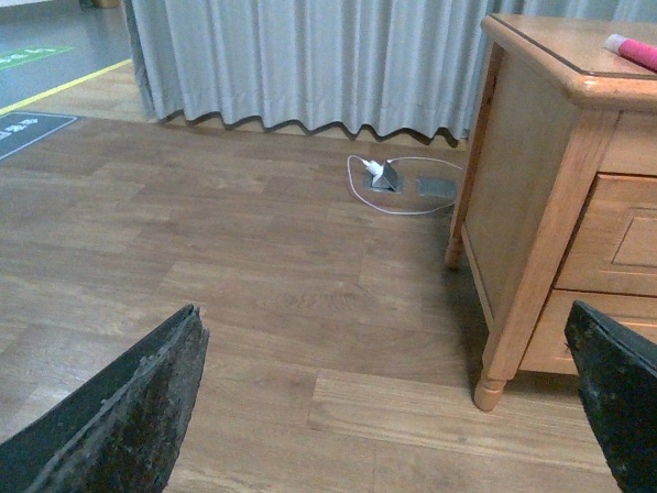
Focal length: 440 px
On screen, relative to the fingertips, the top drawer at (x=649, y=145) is higher.
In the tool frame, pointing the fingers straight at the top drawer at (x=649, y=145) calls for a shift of 11.4 inches right and 2.6 inches down.
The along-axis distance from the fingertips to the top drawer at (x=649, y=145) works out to 12.7 inches.
